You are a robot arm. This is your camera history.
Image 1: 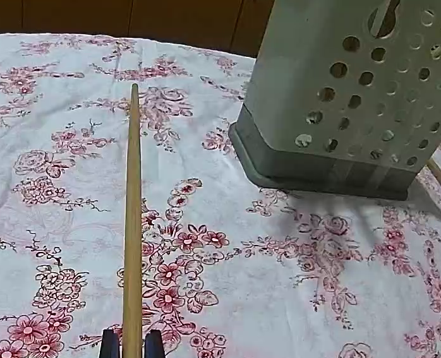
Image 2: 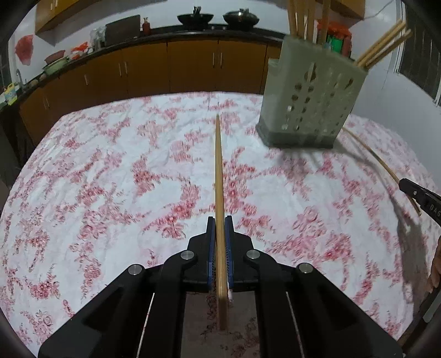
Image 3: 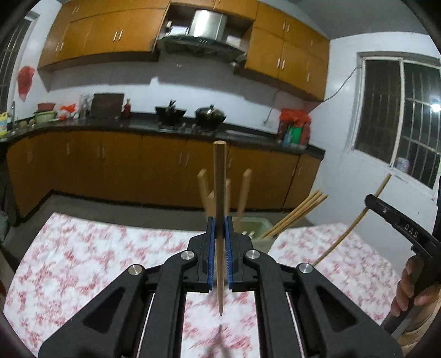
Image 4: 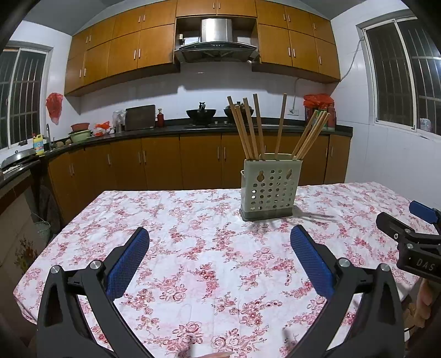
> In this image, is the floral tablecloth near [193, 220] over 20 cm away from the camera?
Yep.
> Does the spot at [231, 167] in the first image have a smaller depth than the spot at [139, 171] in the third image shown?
Yep.
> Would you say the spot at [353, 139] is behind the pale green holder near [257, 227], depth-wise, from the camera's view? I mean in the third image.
Yep.
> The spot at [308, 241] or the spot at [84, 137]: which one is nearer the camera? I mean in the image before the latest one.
The spot at [308, 241].
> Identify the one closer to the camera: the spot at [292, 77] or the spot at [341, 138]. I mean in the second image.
The spot at [292, 77].
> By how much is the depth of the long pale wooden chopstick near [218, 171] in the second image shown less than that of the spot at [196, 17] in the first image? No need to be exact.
118 cm.
